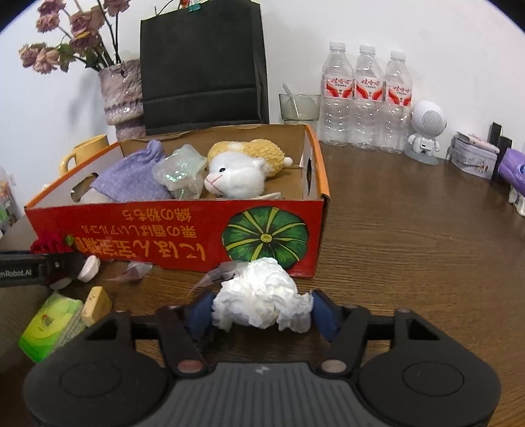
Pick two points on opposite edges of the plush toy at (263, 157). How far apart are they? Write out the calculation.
Actual size ≈ 10.5 cm
Opposite edges: (214, 144), (291, 165)
Size in pixels = √((291 - 214)² + (165 - 144)²) = 80 px
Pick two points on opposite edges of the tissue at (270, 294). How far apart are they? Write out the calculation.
Actual size ≈ 5.0 cm
Opposite edges: (217, 294), (311, 295)
Size in pixels = √((311 - 217)² + (295 - 294)²) = 94 px
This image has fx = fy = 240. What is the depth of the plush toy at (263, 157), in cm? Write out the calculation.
Distance = focal length × actual size / size in pixels = 240 × 10.5 / 80 = 31.5 cm
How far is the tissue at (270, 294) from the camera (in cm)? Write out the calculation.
Distance = focal length × actual size / size in pixels = 240 × 5.0 / 94 = 12.8 cm
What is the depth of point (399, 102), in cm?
37.4
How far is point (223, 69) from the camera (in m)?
0.362
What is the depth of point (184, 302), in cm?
17.3
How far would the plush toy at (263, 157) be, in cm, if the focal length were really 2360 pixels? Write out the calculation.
Distance = focal length × actual size / size in pixels = 2360 × 10.5 / 80 = 309.8 cm
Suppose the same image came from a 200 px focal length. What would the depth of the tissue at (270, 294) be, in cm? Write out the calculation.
Distance = focal length × actual size / size in pixels = 200 × 5.0 / 94 = 10.6 cm
